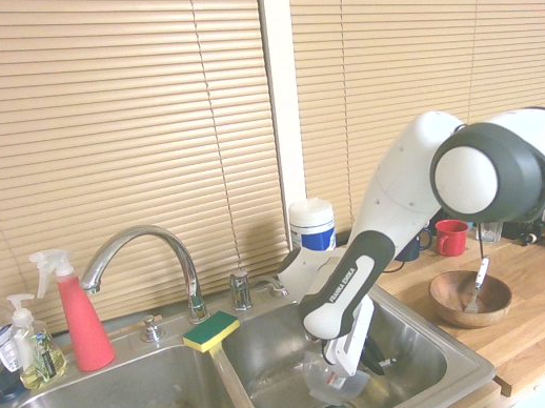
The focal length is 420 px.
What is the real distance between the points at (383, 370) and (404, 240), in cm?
43.8
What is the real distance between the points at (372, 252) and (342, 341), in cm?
30.8
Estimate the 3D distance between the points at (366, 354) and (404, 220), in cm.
42.0
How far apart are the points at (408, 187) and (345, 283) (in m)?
0.18
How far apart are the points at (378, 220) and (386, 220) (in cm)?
1.2
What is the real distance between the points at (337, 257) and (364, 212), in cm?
18.4
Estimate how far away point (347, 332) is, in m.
0.70
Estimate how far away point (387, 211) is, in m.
0.58
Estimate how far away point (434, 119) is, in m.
0.52
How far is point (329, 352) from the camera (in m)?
0.81
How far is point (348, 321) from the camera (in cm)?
68.0
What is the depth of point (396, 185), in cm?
55.1
